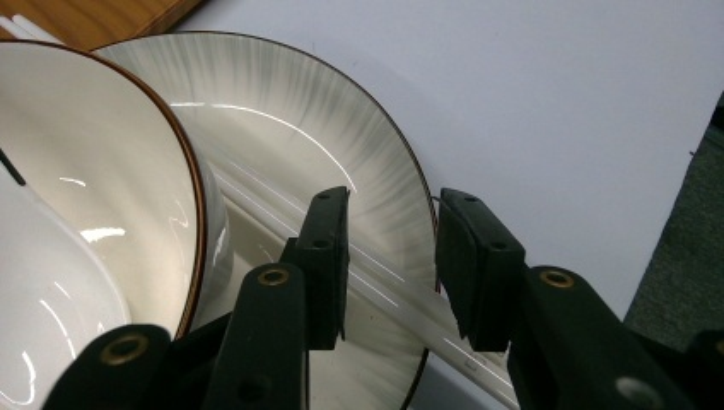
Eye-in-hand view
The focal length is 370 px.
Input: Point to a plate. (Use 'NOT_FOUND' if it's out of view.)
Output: (x=326, y=128)
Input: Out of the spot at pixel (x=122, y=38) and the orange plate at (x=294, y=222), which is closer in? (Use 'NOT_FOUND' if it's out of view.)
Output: NOT_FOUND
